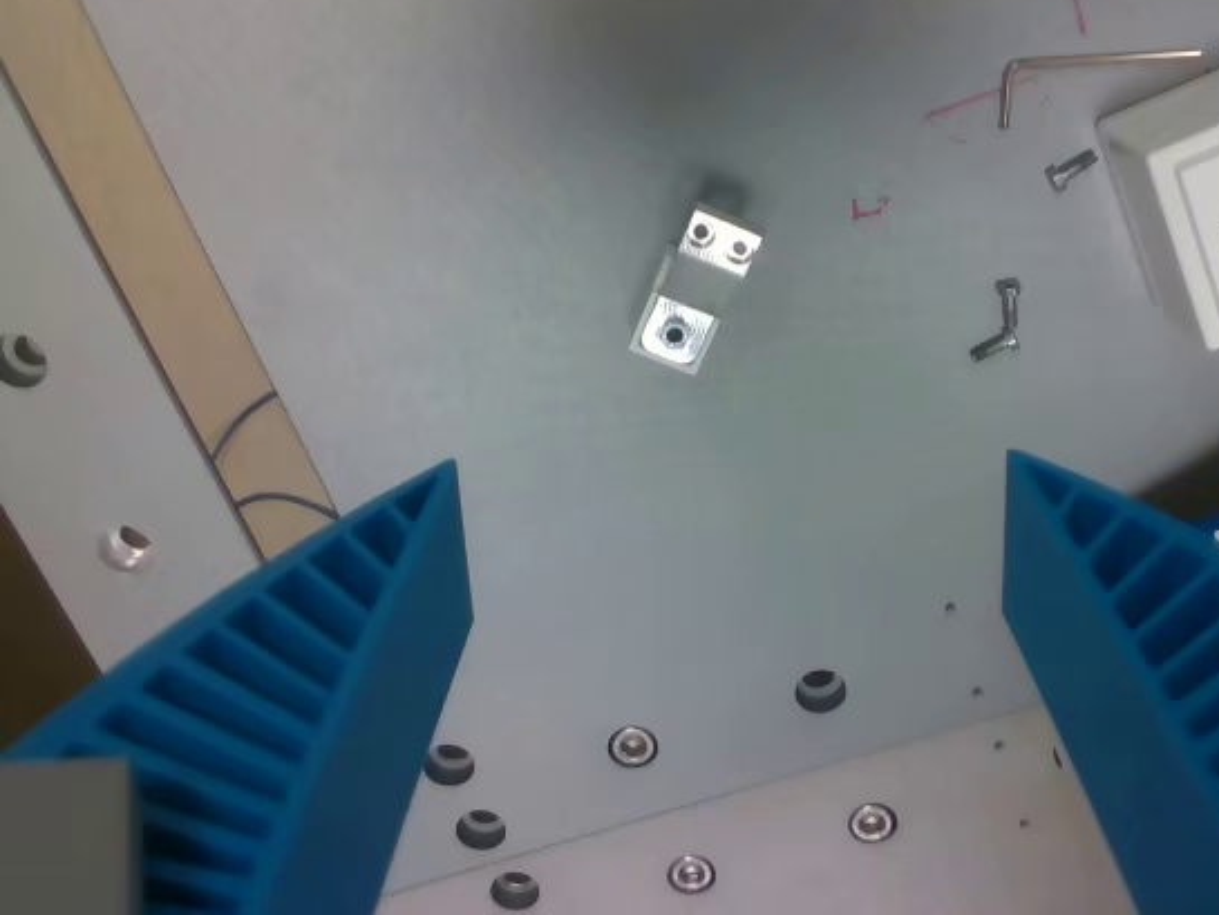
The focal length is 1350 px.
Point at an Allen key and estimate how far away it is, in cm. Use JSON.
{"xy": [1097, 59], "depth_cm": 32.0}
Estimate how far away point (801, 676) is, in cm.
38.7
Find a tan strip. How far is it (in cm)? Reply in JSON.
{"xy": [124, 200], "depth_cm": 32.6}
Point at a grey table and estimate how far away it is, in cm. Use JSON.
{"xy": [448, 180], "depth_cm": 32.6}
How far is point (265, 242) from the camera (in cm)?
33.1
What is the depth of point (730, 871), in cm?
40.9
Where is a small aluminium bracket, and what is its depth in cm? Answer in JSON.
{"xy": [696, 285], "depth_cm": 32.7}
